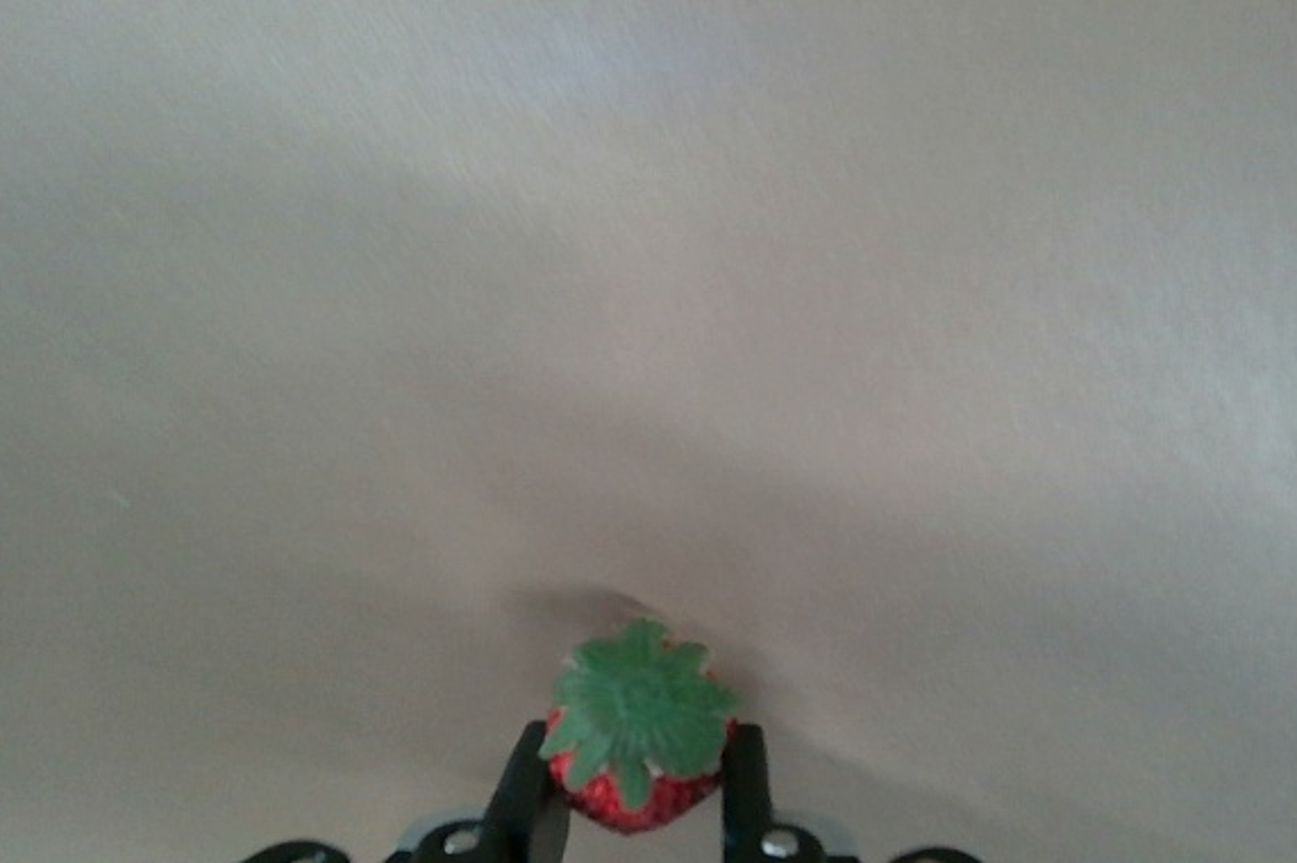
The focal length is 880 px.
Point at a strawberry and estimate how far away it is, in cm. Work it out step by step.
Location: (641, 721)
Opposite edges: (585, 642), (690, 807)
Span in the image = √((690 - 585)² + (807 - 642)²) = 196 px
True span ≈ 3.2 cm
Depth = focal length · true span / span in the image = 880 · 3.2 / 196 = 14.4 cm
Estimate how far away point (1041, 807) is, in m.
0.166
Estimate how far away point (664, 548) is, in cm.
16.1
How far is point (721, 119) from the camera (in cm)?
14.7
